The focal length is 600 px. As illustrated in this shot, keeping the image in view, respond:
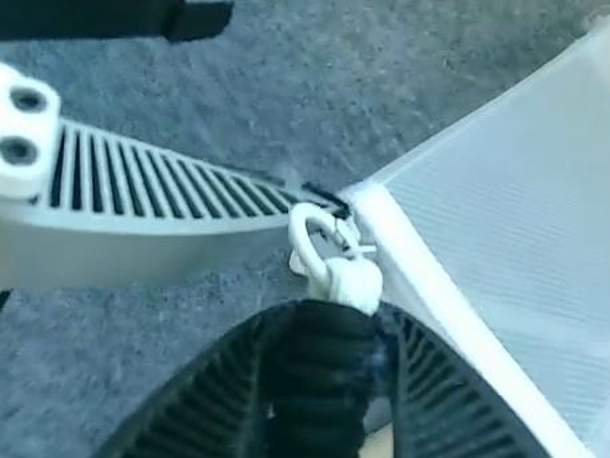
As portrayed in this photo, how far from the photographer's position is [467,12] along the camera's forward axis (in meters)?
0.309

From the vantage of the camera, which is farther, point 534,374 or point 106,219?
point 534,374

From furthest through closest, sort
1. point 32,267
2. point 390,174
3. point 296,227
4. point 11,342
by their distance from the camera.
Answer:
point 390,174, point 11,342, point 296,227, point 32,267

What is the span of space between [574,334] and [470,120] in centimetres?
10.8

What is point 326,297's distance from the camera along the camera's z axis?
0.117 meters

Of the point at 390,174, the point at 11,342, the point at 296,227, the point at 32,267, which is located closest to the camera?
the point at 32,267

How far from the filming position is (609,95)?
0.296m

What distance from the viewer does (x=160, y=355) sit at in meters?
0.230

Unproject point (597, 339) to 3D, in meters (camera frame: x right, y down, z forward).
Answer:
(0.123, 0.047, 0.245)

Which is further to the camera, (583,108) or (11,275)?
(583,108)

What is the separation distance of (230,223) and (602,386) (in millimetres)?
197

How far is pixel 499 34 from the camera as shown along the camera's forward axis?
0.305m

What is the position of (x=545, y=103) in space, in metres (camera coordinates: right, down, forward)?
(0.120, -0.063, 0.288)

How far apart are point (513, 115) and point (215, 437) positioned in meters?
0.239

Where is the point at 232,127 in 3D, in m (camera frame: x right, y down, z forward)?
(-0.032, -0.045, 0.269)

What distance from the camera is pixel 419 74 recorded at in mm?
290

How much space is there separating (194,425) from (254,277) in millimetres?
152

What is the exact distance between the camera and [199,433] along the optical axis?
0.092m

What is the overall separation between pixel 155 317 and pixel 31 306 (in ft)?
0.144

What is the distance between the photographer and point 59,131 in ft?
0.335

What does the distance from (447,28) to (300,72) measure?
8.3cm

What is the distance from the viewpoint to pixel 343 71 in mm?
287
